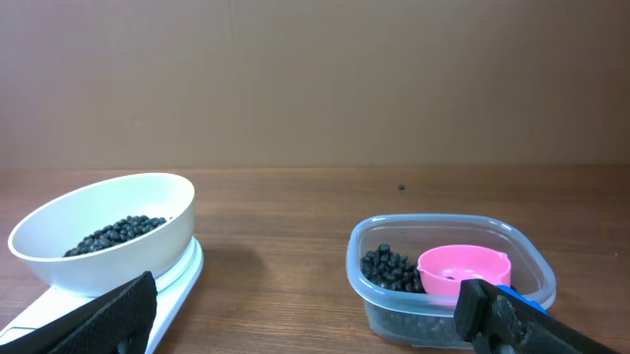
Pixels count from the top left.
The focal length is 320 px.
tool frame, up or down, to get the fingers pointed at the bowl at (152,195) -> down
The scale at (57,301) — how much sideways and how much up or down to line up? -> 26.1 centimetres left; 18.0 centimetres down
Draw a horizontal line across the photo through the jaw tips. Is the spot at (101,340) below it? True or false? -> true
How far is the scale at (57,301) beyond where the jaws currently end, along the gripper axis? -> approximately 16.7 centimetres
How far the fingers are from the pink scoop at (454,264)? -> approximately 25.0 centimetres
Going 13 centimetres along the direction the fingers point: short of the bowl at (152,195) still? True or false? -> true
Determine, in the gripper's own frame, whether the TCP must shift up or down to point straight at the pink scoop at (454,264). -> down
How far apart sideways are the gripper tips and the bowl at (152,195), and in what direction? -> 20.4 centimetres left
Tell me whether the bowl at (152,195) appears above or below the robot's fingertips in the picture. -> above
